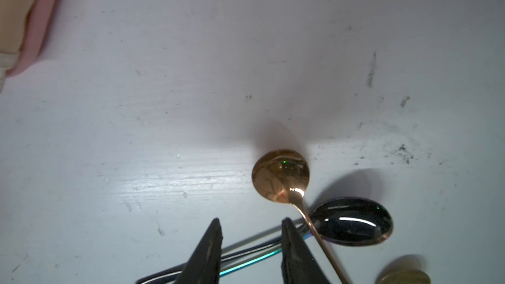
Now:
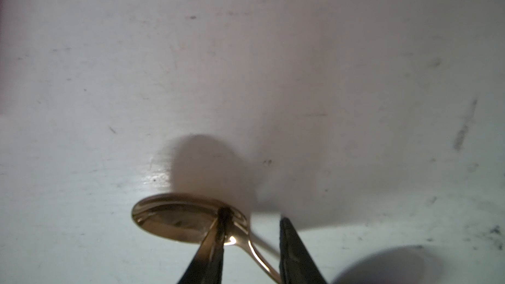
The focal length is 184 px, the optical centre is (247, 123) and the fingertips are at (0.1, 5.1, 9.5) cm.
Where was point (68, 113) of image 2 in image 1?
[106, 59]
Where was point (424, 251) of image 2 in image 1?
[361, 167]
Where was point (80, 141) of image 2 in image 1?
[112, 80]
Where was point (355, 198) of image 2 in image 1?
[309, 124]
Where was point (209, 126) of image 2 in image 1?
[209, 69]
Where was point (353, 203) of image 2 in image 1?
[309, 129]
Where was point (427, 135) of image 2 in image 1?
[350, 77]
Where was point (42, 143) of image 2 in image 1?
[82, 83]
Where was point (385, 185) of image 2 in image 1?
[328, 114]
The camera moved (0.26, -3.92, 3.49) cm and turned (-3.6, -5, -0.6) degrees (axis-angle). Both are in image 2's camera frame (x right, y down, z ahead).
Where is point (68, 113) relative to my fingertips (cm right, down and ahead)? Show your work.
In image 1: (106, 59)
Lens distortion: small
With the camera's turn undone = (106, 59) rotated by (3.6, 5, 0.6) degrees = (128, 49)
Parallax in y = 49 − 113 = -64 px
Pixels from centre = 49 − 123 = -74 px
Depth = (focal length × move down − pixels from centre × move ahead) / parallax = (184 × (-3.92) − (-74) × 3.49) / (-64) = (-721.28 − (-258.26)) / (-64) = -463.02 / (-64) = 7.2 cm
Right of the camera = (x − centre x) × depth / focal length = (68 − 247) × 7.2 / 184 = -7.0 cm
Down from the camera = (y − centre y) × depth / focal length = (113 − 123) × 7.2 / 184 = -0.4 cm
Offset = (right, down, depth) − fingertips = (-7.0, -0.4, 7.2) − (0.1, 5.1, 9.5) = (-7.1, -5.5, -2.3) cm
Between the fingers? no
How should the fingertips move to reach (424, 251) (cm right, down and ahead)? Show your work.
In image 1: (361, 167)
Lens distortion: small
With the camera's turn undone = (361, 167) rotated by (3.6, 5, 0.6) degrees = (382, 159)
Parallax in y = 159 − 251 = -92 px
Pixels from centre = 159 − 123 = 36 px
Depth = (focal length × move down − pixels from centre × move ahead) / parallax = (184 × (-3.92) − 36 × 3.49) / (-92) = (-721.28 − 125.64) / (-92) = -846.92 / (-92) = 9.2 cm
Right of the camera ≈ 8.9 cm
Down from the camera ≈ 6.0 cm
Offset = (right, down, depth) − fingertips = (8.9, 6.0, 9.2) − (0.1, 5.1, 9.5) = (8.8, 0.9, -0.3) cm
Between the fingers? no
